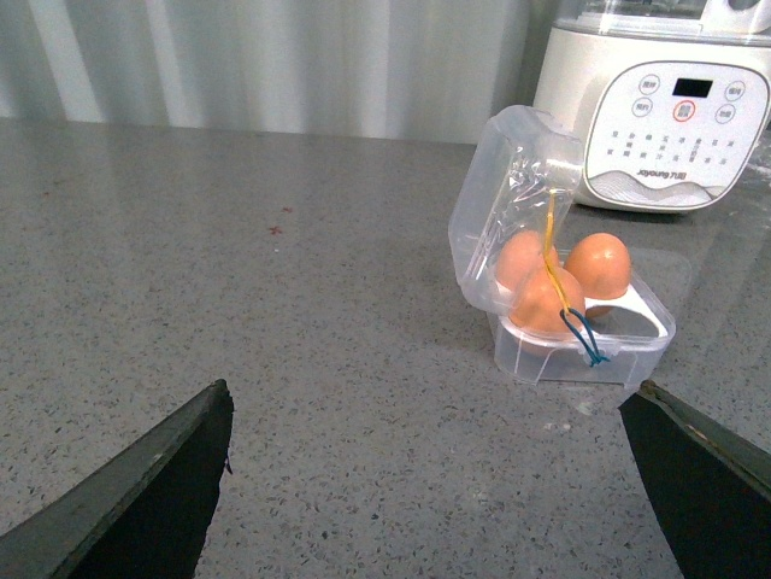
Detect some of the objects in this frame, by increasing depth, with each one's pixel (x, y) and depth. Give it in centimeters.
clear plastic container: [524, 163]; 21.8 cm
brown egg: [523, 253]; 24.6 cm
brown egg: [537, 308]; 26.0 cm
brown egg: [601, 263]; 29.4 cm
white kitchen appliance: [667, 100]; 42.7 cm

